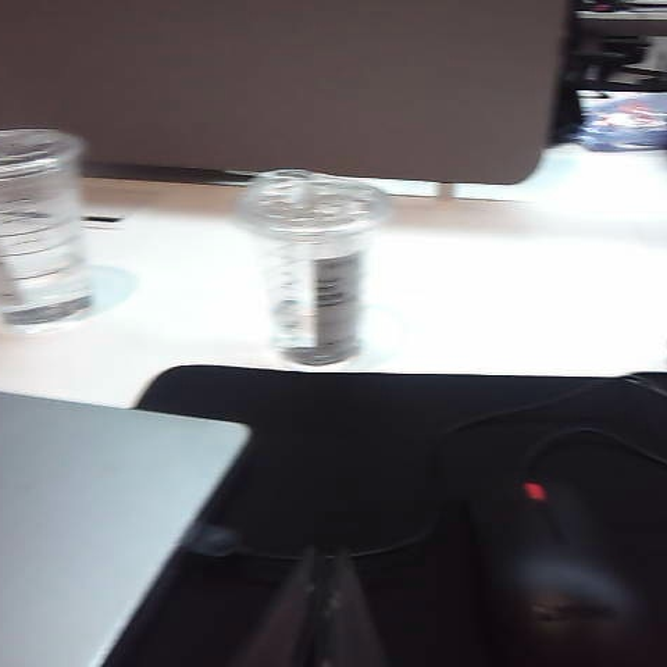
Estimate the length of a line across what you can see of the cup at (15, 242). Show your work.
Physical span: about 13.3 cm
Opposite edges: (8, 131), (21, 328)
Apparent span = sqrt((21 - 8)^2 + (328 - 131)^2) = 197 px
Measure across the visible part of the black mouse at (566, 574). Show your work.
Physical span: about 5.0 cm
Opposite edges: (481, 584), (615, 569)
Apparent span = sqrt((615 - 481)^2 + (584 - 569)^2) = 135 px
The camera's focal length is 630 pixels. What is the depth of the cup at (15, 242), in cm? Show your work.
Depth = focal length * physical span / apparent span = 630 * 13.3 / 197 = 42.5 cm
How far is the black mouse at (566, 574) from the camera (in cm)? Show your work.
Depth = focal length * physical span / apparent span = 630 * 5.0 / 135 = 23.3 cm
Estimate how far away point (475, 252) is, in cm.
57.2
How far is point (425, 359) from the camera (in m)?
0.416
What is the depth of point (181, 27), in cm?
64.3
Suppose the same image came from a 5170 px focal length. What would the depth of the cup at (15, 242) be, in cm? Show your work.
Depth = focal length * physical span / apparent span = 5170 * 13.3 / 197 = 349.0 cm
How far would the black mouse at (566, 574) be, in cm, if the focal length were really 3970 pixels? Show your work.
Depth = focal length * physical span / apparent span = 3970 * 5.0 / 135 = 147.0 cm
